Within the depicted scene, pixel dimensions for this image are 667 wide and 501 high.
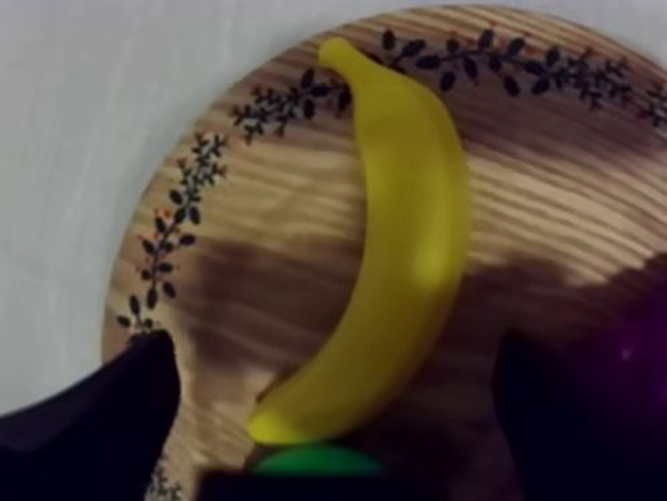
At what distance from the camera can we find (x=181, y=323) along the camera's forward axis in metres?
0.210

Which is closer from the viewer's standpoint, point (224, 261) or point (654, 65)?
point (654, 65)

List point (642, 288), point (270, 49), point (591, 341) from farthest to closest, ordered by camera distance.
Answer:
1. point (270, 49)
2. point (642, 288)
3. point (591, 341)

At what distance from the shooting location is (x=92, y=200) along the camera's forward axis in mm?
229

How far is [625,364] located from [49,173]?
0.265 metres

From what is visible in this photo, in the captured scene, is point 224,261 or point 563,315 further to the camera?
point 224,261

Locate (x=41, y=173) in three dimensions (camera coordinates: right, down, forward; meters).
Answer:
(-0.154, -0.040, 0.240)

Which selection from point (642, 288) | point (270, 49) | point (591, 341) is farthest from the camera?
point (270, 49)

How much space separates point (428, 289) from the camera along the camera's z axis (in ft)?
0.493

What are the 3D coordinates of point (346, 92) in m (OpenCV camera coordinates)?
(0.005, -0.058, 0.183)

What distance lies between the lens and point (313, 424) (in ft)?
0.551

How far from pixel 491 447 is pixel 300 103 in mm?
149

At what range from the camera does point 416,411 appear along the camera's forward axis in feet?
0.615

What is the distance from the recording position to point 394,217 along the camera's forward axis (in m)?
0.152

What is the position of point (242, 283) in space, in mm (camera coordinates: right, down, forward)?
(-36, 13, 202)

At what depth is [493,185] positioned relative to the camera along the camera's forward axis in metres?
0.173

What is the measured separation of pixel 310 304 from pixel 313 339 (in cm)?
1.4

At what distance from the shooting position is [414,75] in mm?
175

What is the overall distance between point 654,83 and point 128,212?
0.729 feet

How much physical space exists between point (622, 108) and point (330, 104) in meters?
0.106

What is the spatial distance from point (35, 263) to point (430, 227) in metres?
0.211

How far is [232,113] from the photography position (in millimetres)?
196

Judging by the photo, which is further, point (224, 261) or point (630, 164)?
point (224, 261)
